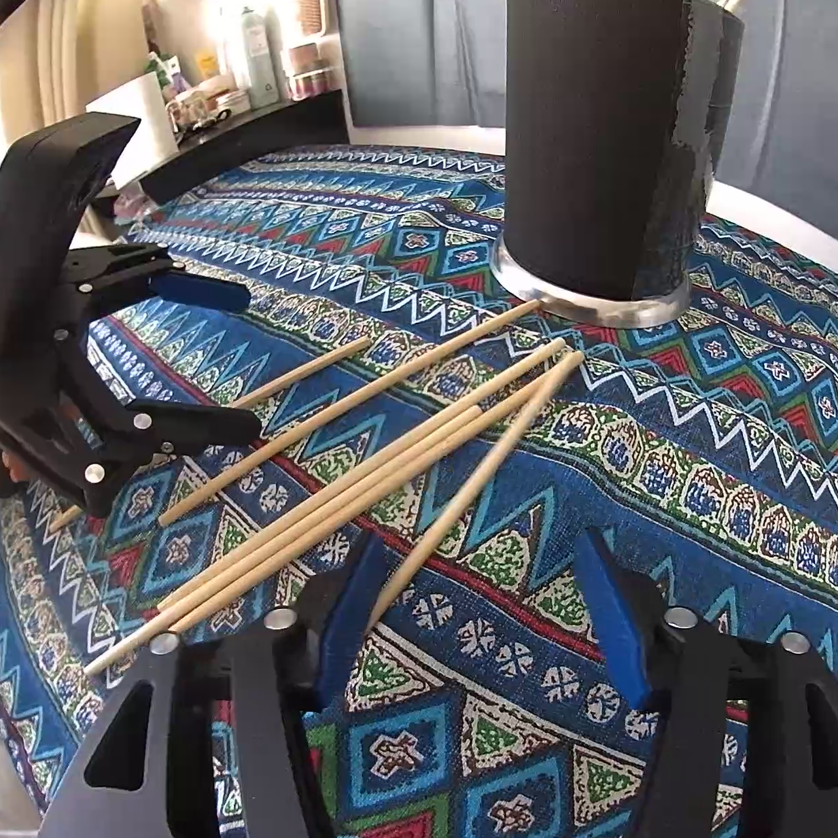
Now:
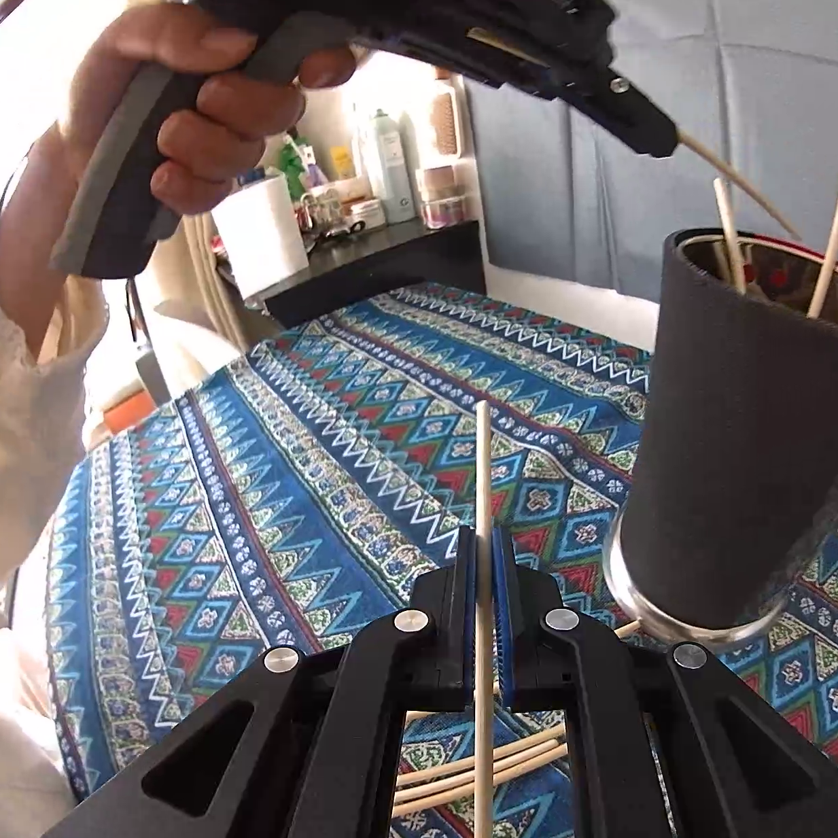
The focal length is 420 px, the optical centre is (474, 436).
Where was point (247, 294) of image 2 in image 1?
[122, 185]
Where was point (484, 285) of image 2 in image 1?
[348, 140]
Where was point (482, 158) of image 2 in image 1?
[345, 30]
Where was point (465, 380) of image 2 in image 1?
[336, 191]
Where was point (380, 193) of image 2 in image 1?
[245, 83]
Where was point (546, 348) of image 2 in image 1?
[411, 162]
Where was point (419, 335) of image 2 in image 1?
[289, 176]
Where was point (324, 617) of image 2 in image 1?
[212, 374]
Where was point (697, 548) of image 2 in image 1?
[571, 189]
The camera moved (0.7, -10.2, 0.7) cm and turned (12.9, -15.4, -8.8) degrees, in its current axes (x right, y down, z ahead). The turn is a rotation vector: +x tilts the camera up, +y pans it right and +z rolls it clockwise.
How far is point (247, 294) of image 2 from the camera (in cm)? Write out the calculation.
In image 1: (122, 185)
Lens distortion: too large to triangulate
Estimated depth ≈ 48.6 cm
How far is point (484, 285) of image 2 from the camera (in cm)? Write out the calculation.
In image 1: (348, 140)
Lens distortion: too large to triangulate
Estimated depth ≈ 66.1 cm
